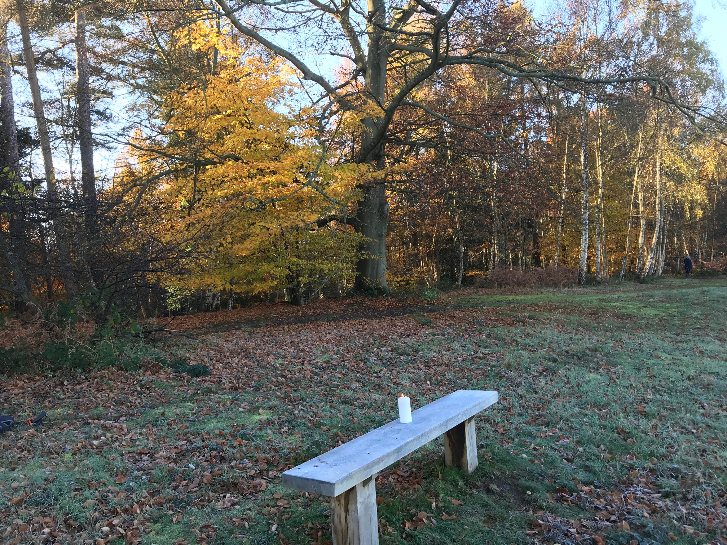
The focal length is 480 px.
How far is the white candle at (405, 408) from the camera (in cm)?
337.5
